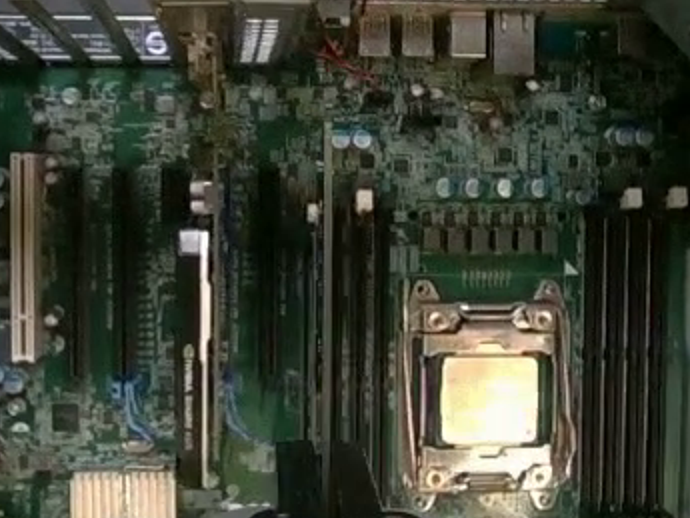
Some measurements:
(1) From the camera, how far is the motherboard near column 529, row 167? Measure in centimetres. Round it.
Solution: 36 cm.
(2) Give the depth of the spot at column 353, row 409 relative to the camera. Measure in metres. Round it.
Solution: 0.35 m.
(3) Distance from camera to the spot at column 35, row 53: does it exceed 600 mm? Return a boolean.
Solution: False
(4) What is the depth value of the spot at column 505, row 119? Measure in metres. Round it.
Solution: 0.35 m.
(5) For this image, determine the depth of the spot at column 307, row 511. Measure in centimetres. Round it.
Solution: 12 cm.
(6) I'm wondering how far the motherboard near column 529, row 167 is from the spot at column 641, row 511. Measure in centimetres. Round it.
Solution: 16 cm.
